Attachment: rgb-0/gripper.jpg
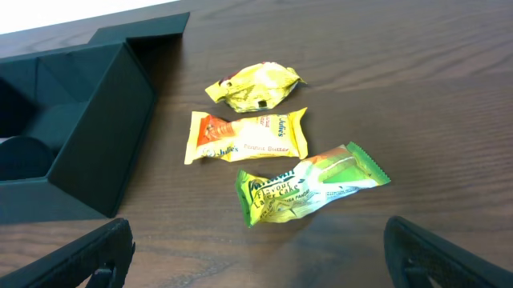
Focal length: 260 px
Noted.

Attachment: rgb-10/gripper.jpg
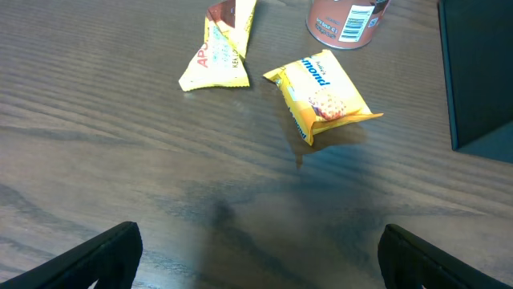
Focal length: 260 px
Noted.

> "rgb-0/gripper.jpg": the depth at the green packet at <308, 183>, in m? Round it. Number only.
0.21
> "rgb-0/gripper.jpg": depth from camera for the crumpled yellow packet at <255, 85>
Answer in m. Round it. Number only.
0.29
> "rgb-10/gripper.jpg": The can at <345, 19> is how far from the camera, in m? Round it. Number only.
0.21
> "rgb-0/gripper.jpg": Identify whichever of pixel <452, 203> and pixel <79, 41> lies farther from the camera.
pixel <79, 41>
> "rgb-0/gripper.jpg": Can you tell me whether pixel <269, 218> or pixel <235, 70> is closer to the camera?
pixel <269, 218>
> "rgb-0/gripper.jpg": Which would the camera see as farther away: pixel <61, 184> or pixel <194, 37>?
pixel <194, 37>
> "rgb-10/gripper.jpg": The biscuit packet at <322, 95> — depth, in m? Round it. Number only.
0.19
